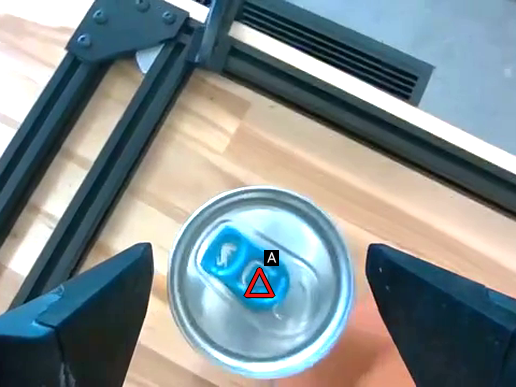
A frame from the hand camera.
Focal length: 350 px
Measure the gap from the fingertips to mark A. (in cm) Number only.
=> 1.3
